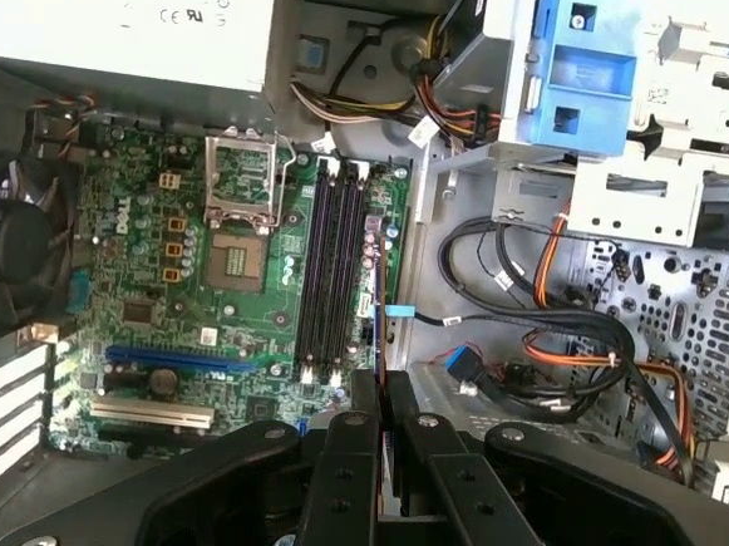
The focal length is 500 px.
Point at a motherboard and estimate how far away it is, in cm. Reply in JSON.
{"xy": [226, 300], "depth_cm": 36.5}
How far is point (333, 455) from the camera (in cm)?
9.7
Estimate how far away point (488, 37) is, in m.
0.215
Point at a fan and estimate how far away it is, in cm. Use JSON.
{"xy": [25, 201], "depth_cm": 25.7}
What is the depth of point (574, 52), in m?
0.210
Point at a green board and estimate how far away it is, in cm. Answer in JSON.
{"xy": [139, 308], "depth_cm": 36.0}
